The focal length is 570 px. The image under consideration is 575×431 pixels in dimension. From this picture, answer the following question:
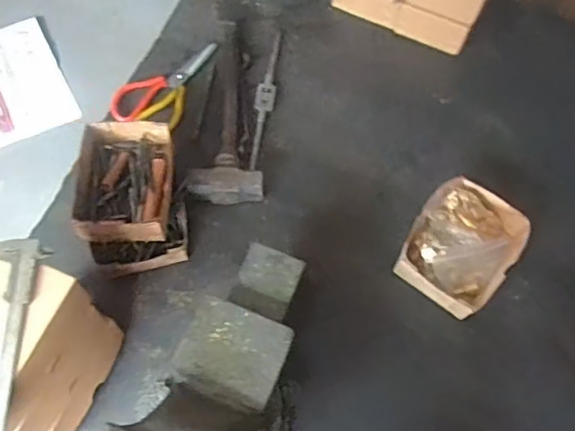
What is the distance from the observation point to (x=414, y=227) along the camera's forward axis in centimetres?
83.7

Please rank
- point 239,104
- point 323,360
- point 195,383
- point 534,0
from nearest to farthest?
point 195,383
point 323,360
point 239,104
point 534,0

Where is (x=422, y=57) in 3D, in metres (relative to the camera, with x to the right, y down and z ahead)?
(0.238, -0.279, 1.037)

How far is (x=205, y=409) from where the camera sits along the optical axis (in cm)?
58.5

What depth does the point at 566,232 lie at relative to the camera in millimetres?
908

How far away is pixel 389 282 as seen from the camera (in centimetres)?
84.1

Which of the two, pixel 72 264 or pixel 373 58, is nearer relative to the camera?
pixel 72 264

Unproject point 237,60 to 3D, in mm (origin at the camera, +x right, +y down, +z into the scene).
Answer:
(-84, -256, 961)

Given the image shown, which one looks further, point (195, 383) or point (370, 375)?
point (370, 375)

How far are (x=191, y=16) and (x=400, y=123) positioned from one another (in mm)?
402

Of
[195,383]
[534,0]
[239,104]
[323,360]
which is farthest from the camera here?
[534,0]

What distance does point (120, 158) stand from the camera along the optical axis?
0.786 metres

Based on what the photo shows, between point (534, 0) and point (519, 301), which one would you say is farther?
point (534, 0)

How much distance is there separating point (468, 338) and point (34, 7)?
5.383ft

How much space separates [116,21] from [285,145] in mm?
1097

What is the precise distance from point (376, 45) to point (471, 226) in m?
0.380

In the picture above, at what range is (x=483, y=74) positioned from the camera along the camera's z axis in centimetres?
105.5

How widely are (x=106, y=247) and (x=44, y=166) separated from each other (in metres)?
0.948

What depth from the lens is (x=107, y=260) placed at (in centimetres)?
79.3

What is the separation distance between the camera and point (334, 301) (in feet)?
2.692

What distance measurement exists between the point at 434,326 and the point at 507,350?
0.347ft

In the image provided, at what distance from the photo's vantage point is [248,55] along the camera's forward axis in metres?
0.966

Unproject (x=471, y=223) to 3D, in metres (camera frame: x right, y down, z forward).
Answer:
(0.262, 0.012, 0.826)
